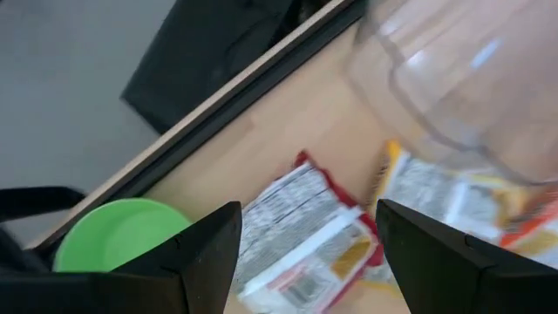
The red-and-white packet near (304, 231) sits 0.21 m from the camera.
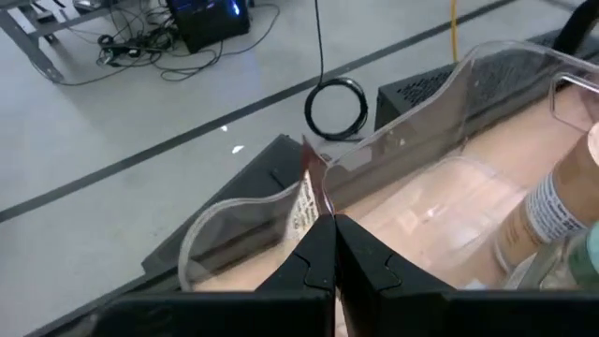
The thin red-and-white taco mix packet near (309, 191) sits 0.12 m from the camera.
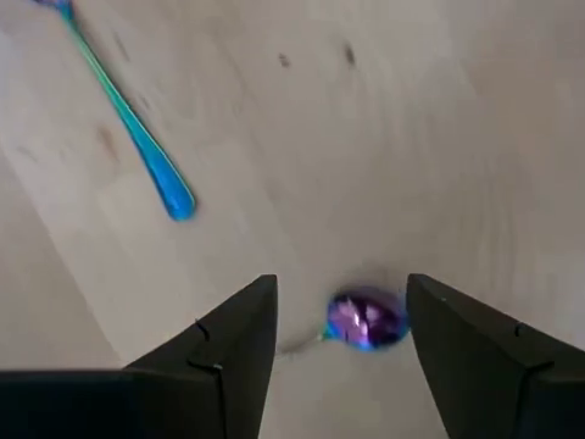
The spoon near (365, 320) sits 0.16 m from the camera.
